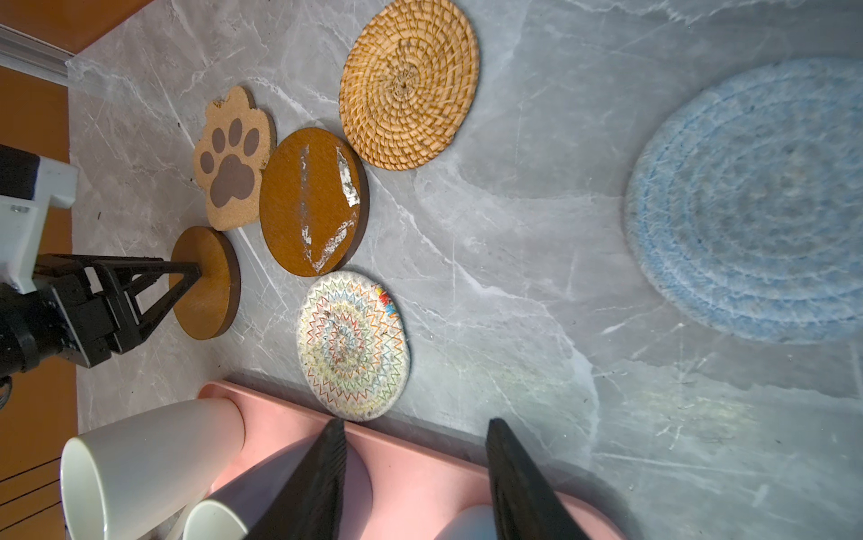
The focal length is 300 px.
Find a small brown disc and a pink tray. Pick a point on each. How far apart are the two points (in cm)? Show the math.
Small brown disc: at (205, 310), depth ≈ 30.3 cm
Pink tray: at (427, 484), depth ≈ 20.5 cm
Difference across the image ≈ 24.0 cm
Depth difference = 30.3 - 20.5 = 9.8 cm
Straight-line distance = √(difference across the image² + depth difference²) = √(24.0² + 9.8²) = 25.9 cm
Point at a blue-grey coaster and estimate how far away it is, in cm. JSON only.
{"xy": [744, 192], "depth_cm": 13.2}
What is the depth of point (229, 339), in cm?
30.5
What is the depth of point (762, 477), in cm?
13.4
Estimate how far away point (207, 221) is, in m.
0.317
